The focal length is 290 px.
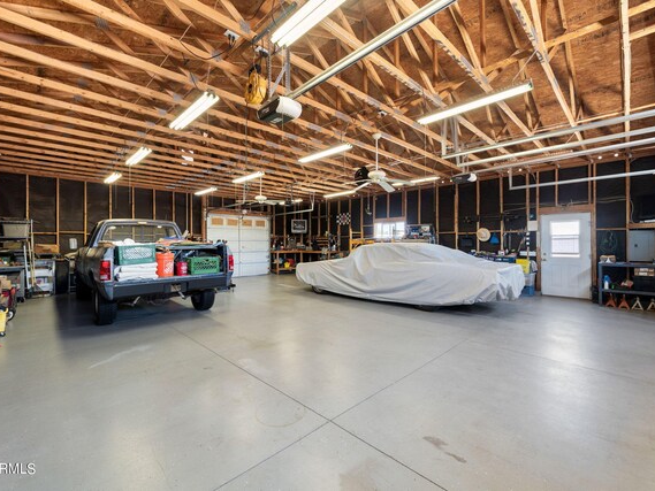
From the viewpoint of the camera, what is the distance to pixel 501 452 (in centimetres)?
169

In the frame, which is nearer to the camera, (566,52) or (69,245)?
(566,52)

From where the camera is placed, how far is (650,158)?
6624 mm

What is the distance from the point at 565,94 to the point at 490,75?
2.33 m

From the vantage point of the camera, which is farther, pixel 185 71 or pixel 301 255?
pixel 301 255

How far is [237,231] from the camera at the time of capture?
11870mm

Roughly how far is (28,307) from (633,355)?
967 centimetres

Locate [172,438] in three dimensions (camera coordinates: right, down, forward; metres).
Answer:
(-0.96, 1.20, 1.76)

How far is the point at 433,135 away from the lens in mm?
5514

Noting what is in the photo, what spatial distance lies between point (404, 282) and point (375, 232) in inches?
246

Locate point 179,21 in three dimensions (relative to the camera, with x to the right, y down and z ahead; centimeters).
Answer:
(-167, -252, 320)

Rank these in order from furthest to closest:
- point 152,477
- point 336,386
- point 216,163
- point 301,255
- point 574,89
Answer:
point 301,255 → point 216,163 → point 574,89 → point 336,386 → point 152,477

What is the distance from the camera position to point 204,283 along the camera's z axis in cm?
441

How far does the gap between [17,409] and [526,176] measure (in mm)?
10250

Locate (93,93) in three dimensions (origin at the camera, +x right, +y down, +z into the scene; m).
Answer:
(-3.17, -2.06, 3.83)

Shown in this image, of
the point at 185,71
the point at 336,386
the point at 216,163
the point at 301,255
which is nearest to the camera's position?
the point at 336,386

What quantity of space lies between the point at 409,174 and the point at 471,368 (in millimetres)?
7383

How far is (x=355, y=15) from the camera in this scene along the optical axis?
11.3ft

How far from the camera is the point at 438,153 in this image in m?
7.46

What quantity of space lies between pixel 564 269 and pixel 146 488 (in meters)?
9.31

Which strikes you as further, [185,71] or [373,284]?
[373,284]

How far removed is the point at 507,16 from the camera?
3331mm

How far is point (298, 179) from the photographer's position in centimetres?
933
